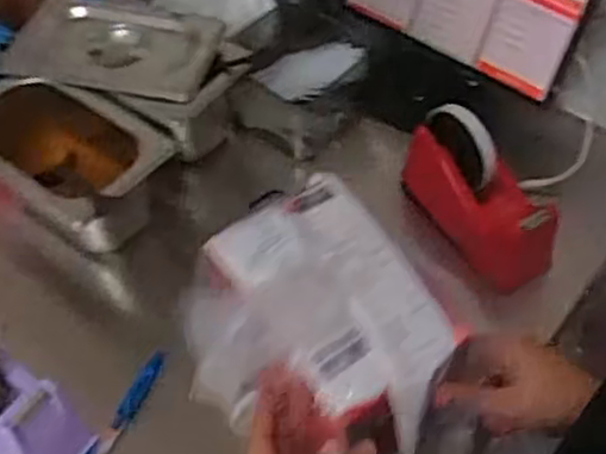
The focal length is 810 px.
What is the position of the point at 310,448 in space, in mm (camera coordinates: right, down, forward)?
(5, 144, 539)

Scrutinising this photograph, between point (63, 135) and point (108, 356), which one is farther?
point (108, 356)

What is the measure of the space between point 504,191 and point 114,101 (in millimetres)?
343

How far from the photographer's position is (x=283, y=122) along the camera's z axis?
803 mm

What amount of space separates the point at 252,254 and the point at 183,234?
0.26 metres

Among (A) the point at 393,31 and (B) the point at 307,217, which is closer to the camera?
(B) the point at 307,217

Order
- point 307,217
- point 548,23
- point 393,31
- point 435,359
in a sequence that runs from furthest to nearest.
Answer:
point 393,31, point 548,23, point 307,217, point 435,359

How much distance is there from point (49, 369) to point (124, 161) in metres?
0.24

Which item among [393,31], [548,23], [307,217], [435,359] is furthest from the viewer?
[393,31]

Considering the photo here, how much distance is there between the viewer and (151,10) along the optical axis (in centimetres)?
79.6

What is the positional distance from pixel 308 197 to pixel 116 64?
0.25 m

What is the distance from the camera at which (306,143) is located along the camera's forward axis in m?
0.80

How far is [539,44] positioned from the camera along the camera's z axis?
741 mm

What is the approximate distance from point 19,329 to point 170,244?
17.6 cm

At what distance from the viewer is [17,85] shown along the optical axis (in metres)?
0.73

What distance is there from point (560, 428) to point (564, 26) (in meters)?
0.37

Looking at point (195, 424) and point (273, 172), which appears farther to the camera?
point (273, 172)

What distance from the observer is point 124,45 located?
76.2 cm

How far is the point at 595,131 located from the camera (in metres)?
0.78

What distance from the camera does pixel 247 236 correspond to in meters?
0.59

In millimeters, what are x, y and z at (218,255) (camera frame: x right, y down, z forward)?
(-58, 20, 581)

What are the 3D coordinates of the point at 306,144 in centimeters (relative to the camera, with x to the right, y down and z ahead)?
(0.4, -8.1, 80.4)

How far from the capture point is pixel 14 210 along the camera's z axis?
78.5 cm
